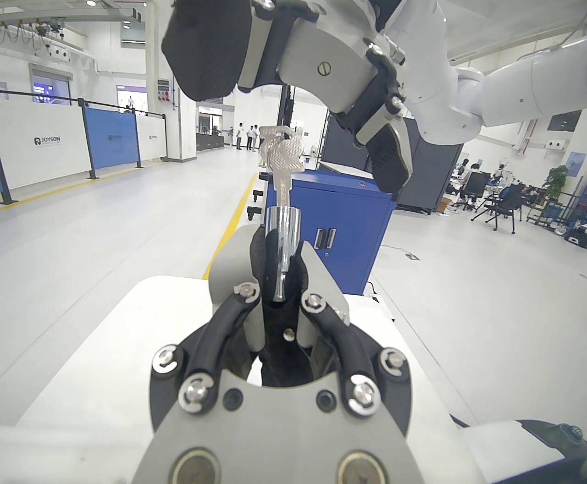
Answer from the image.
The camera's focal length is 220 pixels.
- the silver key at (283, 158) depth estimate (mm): 124
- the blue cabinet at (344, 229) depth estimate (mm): 1100
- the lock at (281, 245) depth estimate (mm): 113
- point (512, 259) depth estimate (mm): 2734
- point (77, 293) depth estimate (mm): 1219
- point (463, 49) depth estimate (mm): 4952
